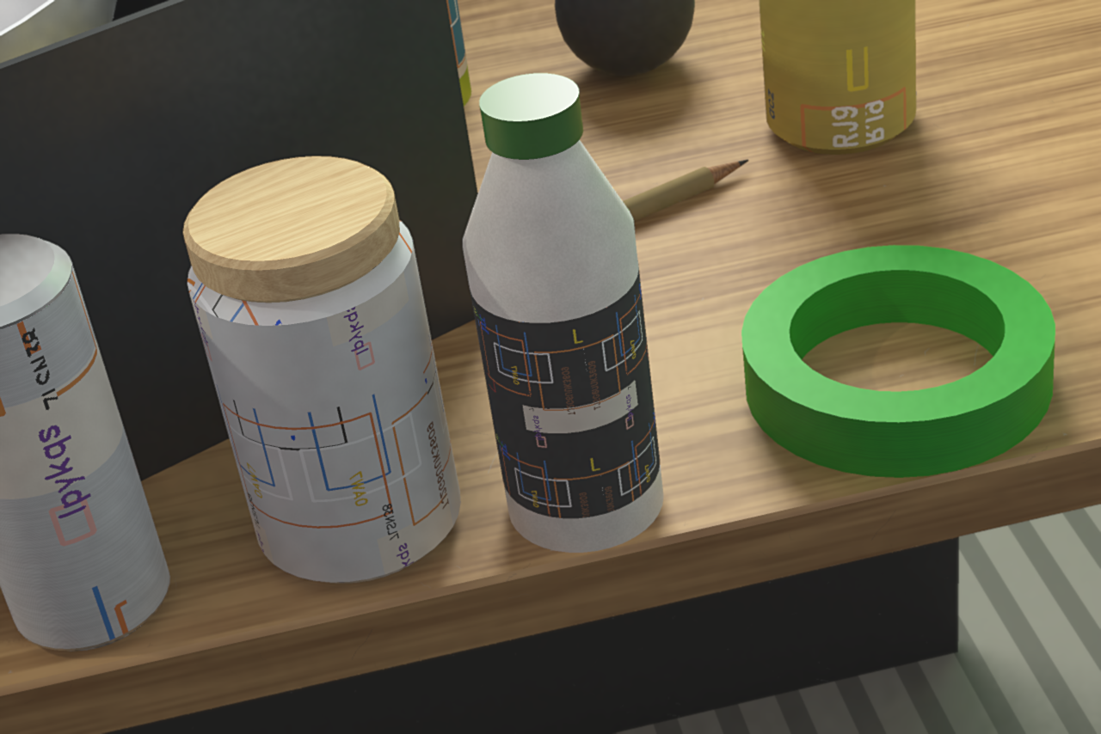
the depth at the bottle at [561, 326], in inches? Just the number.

22.8

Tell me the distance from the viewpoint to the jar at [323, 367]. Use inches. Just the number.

22.7

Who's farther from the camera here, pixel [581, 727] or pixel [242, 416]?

pixel [581, 727]

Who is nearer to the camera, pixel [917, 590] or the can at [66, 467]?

can at [66, 467]

